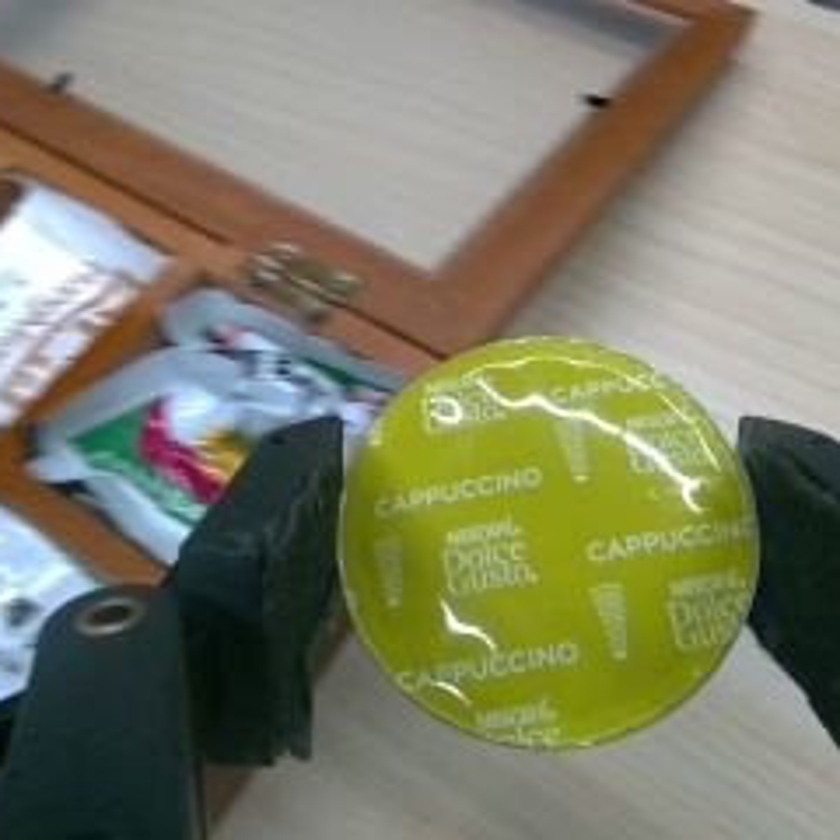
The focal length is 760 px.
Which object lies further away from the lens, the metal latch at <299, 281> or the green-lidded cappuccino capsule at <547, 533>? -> The metal latch.
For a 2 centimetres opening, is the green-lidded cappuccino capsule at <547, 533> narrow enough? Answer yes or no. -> No.
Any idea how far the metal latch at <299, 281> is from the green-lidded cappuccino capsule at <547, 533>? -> 102 millimetres.
